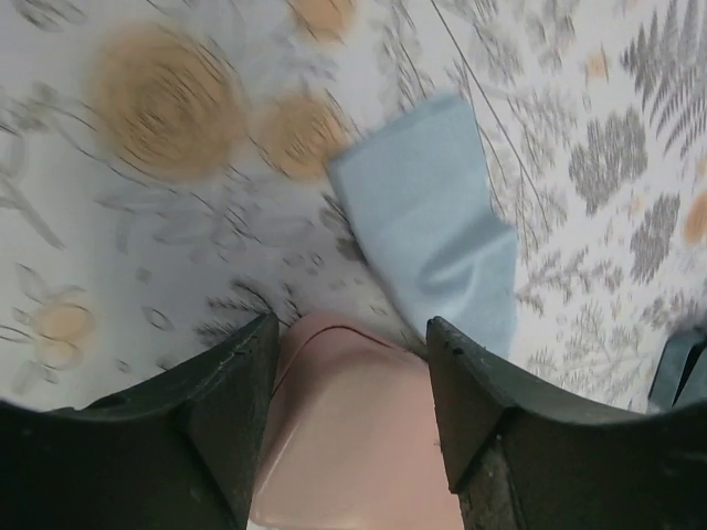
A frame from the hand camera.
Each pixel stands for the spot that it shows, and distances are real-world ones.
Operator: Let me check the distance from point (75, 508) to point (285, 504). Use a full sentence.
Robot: The segment joining point (75, 508) and point (285, 504) has a length of 10.7 centimetres.
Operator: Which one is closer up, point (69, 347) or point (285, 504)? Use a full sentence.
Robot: Comparing how far point (69, 347) and point (285, 504) are from the camera, the nearer is point (69, 347).
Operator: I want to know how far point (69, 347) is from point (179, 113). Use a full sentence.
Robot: The distance of point (69, 347) from point (179, 113) is about 7.3 centimetres.
